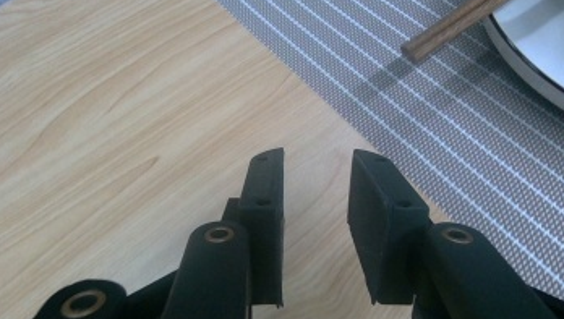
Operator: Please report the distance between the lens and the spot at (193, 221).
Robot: about 16.5 cm
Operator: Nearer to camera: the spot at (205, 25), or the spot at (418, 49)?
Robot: the spot at (418, 49)
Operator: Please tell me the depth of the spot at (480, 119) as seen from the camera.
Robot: about 17.1 cm
